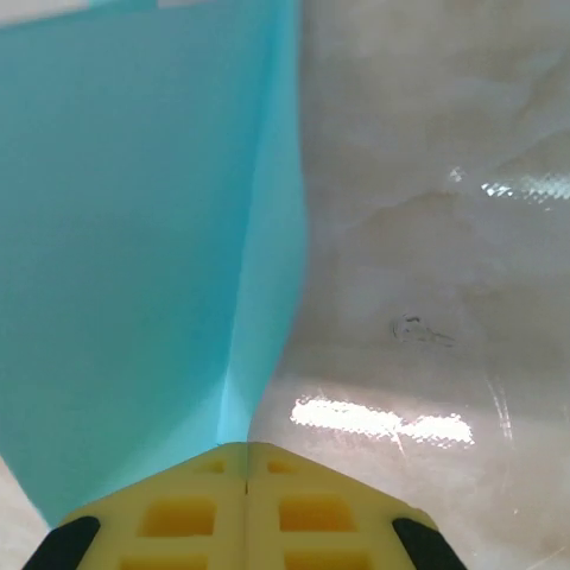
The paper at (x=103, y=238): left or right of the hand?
Left for the paper at (x=103, y=238).
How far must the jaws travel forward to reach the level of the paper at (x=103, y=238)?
That'd be 4.3 centimeters.
